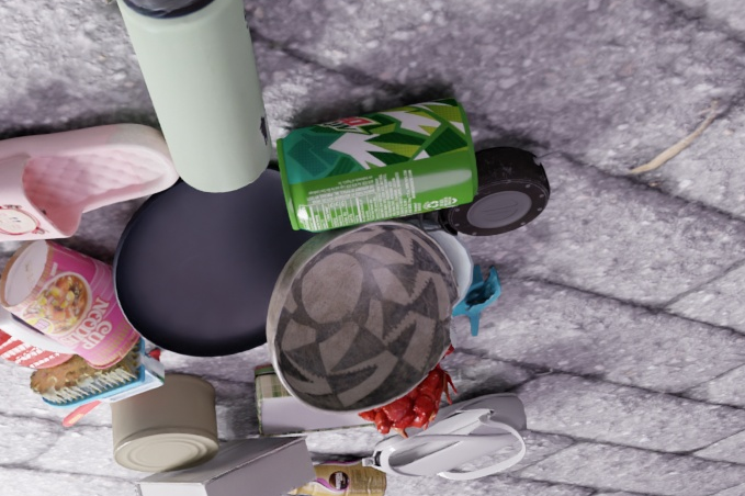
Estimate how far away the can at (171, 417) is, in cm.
119.1
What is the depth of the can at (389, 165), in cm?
78.3
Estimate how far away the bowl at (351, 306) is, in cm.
86.9
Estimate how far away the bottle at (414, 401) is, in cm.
110.0
